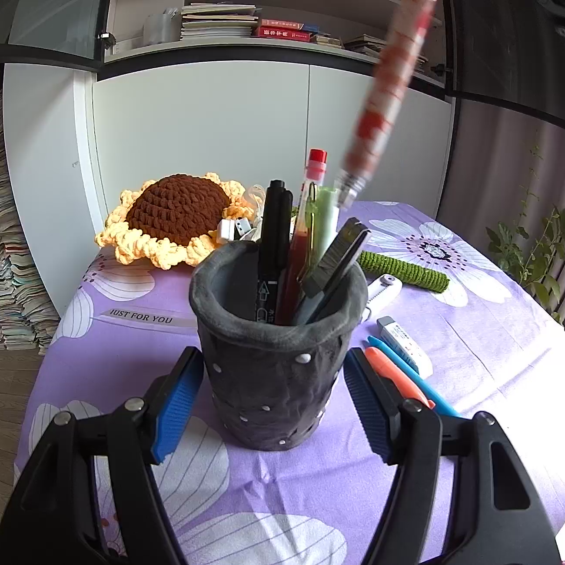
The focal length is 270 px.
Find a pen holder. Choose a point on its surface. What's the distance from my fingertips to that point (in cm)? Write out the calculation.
Where the fingertips would meet: pixel (276, 353), depth ~ 13.1 cm
Pen holder: pixel (271, 375), depth ~ 8.9 cm
Forward = object depth - fingertip depth = 8.9 - 13.1 = -4.2 cm
Right of the fingertips ~ -0.2 cm
Down from the fingertips ~ -0.3 cm
Straight-line distance = sqrt(forward**2 + right**2 + down**2) = sqrt((-4.2)**2 + (-0.2)**2 + (-0.3)**2) = 4.2 cm
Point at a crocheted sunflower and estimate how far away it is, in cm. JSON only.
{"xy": [165, 222], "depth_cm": 26.0}
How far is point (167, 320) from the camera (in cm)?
22.0
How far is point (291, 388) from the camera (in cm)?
9.4
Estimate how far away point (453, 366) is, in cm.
18.0
